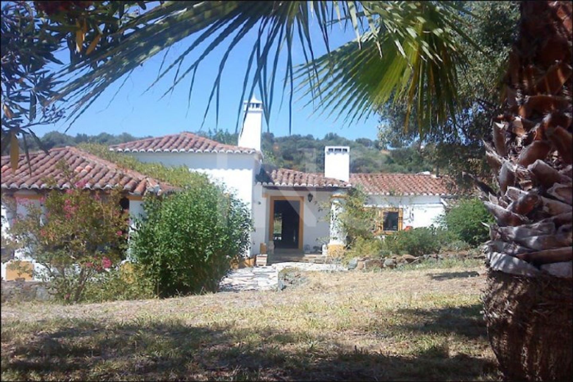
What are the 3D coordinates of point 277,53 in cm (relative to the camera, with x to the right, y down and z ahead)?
(-6, -84, 325)

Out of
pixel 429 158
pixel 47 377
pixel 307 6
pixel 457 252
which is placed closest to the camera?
pixel 307 6

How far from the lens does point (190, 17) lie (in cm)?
312

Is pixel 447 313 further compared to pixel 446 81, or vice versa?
pixel 447 313

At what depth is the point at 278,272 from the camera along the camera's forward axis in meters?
13.8

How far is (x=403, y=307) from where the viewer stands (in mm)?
6773

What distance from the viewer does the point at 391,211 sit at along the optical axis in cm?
1825

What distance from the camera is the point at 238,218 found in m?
13.0

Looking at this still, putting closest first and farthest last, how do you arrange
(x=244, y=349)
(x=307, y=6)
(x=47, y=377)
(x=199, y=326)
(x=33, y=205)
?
1. (x=307, y=6)
2. (x=47, y=377)
3. (x=244, y=349)
4. (x=199, y=326)
5. (x=33, y=205)

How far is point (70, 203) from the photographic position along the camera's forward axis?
28.2 ft

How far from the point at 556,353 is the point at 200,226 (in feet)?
25.4

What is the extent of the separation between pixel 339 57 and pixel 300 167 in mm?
16436

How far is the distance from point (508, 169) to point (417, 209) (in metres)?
16.5

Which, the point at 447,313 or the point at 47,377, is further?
the point at 447,313

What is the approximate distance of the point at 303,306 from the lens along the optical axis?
6984 millimetres

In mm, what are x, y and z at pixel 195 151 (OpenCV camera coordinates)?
(-2609, -1140, 15188)

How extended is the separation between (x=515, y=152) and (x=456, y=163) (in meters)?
6.38

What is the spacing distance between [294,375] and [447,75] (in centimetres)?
290

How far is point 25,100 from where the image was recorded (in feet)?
12.0

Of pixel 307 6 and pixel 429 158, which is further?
pixel 429 158

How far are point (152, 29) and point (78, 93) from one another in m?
0.65

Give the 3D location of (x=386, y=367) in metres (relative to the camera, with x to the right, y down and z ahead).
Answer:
(0.76, 1.34, 4.03)

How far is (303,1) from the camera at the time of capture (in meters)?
3.10
